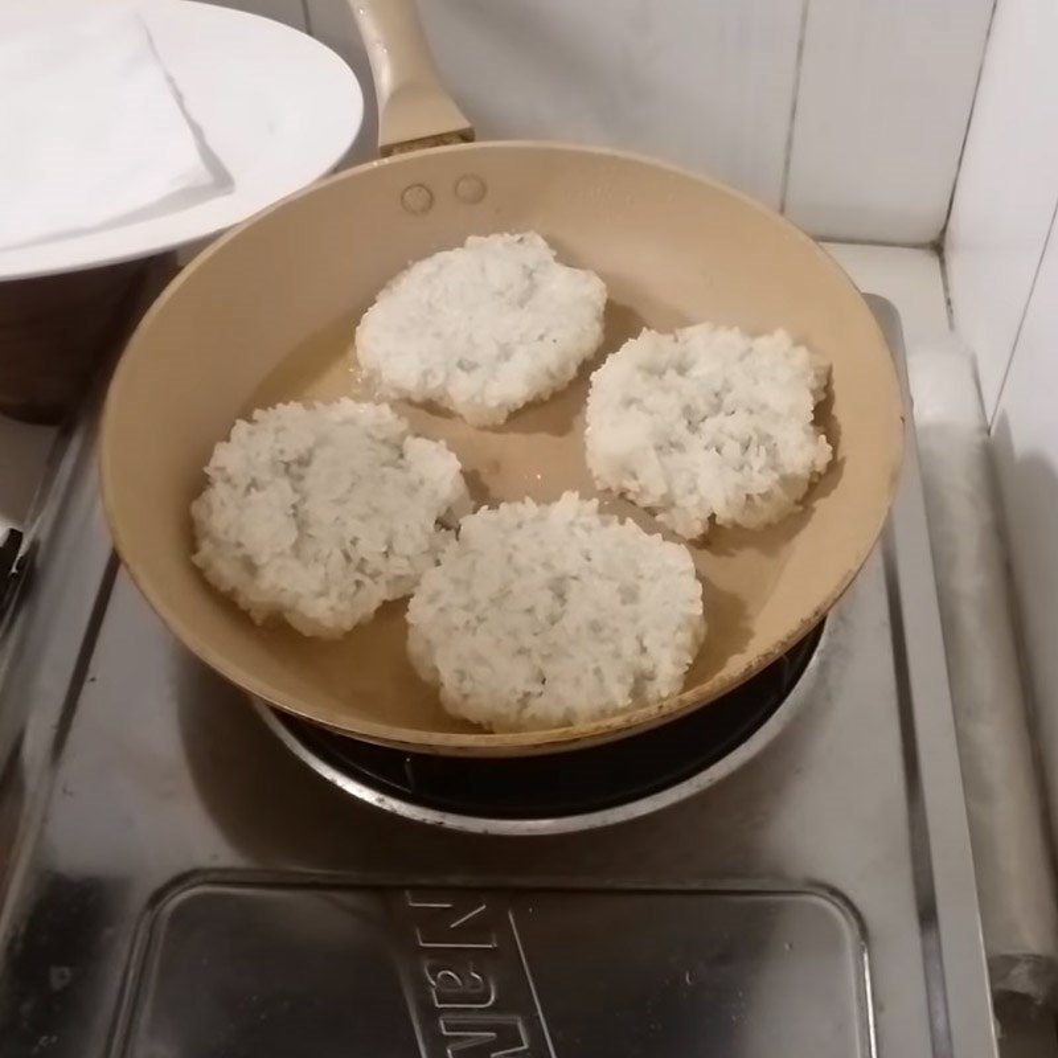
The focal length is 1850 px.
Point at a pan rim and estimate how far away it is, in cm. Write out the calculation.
Position in the image: (540, 735)
Edges: (117, 550), (903, 445)
Span in the image = √((903 - 117)² + (550 - 445)²) = 793 px
Real span ≈ 23.4 cm
Distance = focal length · real span / span in the image = 1850 · 23.4 / 793 = 54.6 cm
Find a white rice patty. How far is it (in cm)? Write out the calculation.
Position in the image: (556, 616)
Edges: (410, 630), (701, 603)
Span in the image = √((701 - 410)² + (630 - 603)²) = 292 px
Real span ≈ 9.7 cm
Distance = focal length · real span / span in the image = 1850 · 9.7 / 292 = 61.5 cm
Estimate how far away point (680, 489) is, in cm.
66.0
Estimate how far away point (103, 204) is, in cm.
67.5
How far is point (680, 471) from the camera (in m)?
0.66
